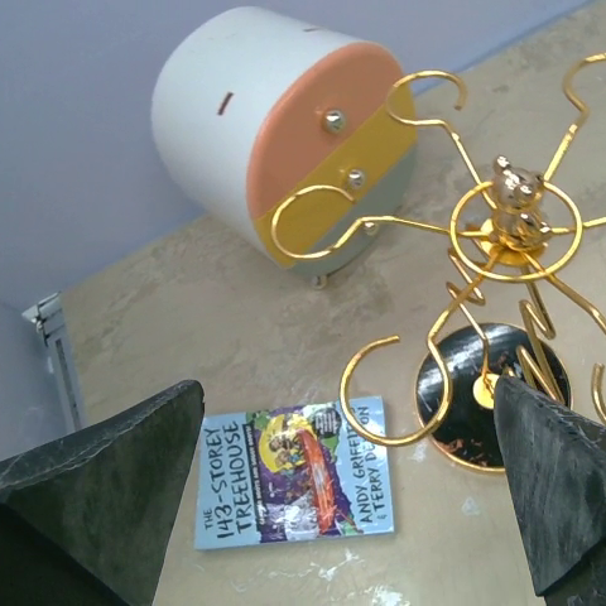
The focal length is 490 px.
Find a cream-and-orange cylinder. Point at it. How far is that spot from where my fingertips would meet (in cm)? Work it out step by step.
Where the fingertips would meet: at (346, 390), depth ≈ 14.8 cm
Cream-and-orange cylinder: at (268, 104), depth ≈ 40.9 cm
Forward = object depth - fingertip depth = 40.9 - 14.8 = 26.1 cm
Right of the fingertips ≈ -8.0 cm
Down from the fingertips ≈ -19.5 cm
Distance = √(forward² + right² + down²) = √(26.1² + (-8.0)² + (-19.5)²) = 33.5 cm
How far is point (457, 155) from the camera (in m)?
0.677
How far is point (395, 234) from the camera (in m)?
0.633
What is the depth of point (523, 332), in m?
0.523
